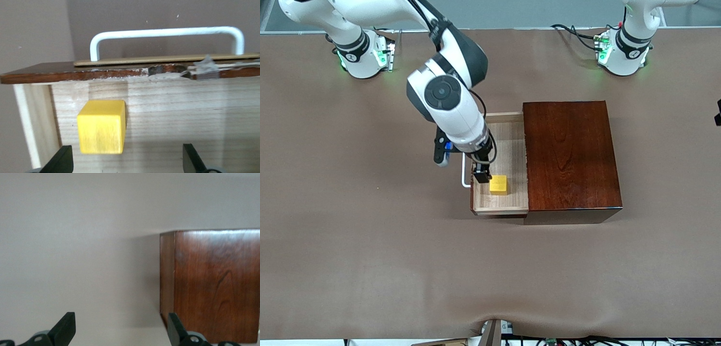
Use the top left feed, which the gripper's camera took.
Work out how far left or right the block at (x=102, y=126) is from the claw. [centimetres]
Roughly 2.8 centimetres to the left.
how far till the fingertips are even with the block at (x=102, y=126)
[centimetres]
Roughly 2.8 centimetres ahead of the tips.
